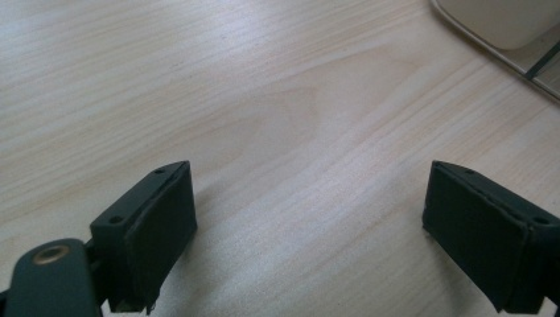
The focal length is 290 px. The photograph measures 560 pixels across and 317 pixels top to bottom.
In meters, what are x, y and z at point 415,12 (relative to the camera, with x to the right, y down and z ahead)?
(0.083, -0.089, 0.174)

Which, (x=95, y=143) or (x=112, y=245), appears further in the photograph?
(x=95, y=143)

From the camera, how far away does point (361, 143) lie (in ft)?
0.43

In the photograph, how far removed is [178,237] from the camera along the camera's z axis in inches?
3.39

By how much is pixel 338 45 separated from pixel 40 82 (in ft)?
0.51

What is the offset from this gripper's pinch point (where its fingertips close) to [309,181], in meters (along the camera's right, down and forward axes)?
(0.003, 0.002, 0.009)

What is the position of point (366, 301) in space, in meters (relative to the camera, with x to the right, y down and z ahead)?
(0.031, 0.051, 0.102)

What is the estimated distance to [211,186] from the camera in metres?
0.12

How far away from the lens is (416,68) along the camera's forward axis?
153mm

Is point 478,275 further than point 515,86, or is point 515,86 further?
point 515,86

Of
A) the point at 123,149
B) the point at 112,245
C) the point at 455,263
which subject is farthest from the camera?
the point at 123,149

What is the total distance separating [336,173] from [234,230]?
0.05 meters

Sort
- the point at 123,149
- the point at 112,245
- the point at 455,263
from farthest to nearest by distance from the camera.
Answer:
the point at 123,149 > the point at 455,263 > the point at 112,245

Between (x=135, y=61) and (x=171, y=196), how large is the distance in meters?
0.10

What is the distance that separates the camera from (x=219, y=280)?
0.343ft

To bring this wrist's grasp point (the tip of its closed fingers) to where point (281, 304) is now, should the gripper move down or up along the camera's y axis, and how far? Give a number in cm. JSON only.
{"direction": "down", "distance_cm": 4.4}

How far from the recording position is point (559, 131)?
0.447 feet

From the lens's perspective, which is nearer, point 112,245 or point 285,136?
point 112,245

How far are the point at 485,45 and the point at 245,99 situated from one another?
0.447ft

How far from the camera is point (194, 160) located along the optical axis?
12.6 cm

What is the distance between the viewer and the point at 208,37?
6.23 inches

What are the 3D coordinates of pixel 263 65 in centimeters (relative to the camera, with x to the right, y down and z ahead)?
(-0.9, -4.9, 15.1)

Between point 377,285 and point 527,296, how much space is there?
0.146 feet

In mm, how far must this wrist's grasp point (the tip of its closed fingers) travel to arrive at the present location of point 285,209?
15

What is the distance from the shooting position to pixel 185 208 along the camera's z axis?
3.48 inches

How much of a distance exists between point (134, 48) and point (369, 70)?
0.416 ft

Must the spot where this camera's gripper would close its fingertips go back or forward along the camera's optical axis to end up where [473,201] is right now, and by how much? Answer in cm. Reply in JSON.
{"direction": "back", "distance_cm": 3.4}
